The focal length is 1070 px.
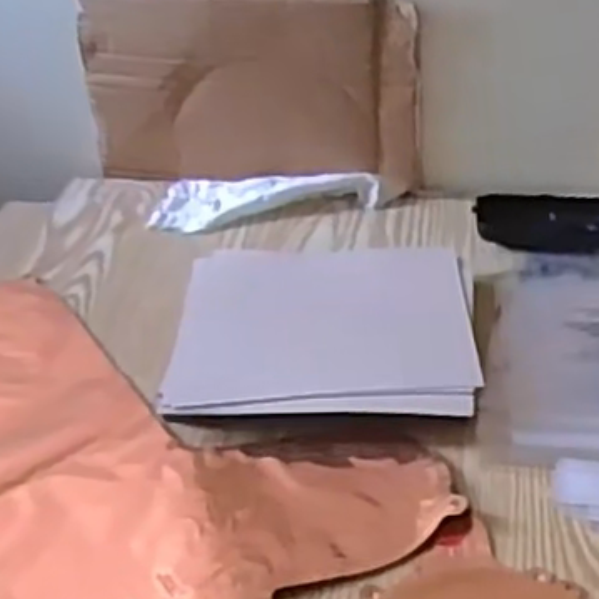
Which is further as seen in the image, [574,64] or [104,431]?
[574,64]

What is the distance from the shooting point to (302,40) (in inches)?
34.94

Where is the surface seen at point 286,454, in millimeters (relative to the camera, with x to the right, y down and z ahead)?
(-8, 94, 658)

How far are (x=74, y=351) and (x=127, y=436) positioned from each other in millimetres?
111

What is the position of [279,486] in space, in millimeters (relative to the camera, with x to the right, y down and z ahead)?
(-11, 109, 636)

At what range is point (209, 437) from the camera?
0.685 m

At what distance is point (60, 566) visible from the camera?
0.606 meters

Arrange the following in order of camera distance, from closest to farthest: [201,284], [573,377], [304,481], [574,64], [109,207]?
[304,481] < [573,377] < [201,284] < [574,64] < [109,207]

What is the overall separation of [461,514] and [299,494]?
0.095 metres

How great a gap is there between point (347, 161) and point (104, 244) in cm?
22.0

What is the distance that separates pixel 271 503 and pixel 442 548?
0.104 metres

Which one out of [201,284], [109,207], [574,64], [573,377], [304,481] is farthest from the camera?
[109,207]

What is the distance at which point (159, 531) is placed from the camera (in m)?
0.617

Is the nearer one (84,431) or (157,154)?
(84,431)

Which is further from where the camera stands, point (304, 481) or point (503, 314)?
point (503, 314)

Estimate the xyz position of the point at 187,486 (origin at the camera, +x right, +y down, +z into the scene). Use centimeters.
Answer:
(-6.5, 11.0, 64.8)

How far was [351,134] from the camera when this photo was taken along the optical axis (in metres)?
0.927

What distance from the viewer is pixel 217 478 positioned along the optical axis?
65.0 centimetres

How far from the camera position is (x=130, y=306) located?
2.685ft

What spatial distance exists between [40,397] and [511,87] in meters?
0.445

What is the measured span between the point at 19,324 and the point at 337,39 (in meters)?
0.337

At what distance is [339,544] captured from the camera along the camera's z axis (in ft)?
1.950

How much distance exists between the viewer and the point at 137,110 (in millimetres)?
956
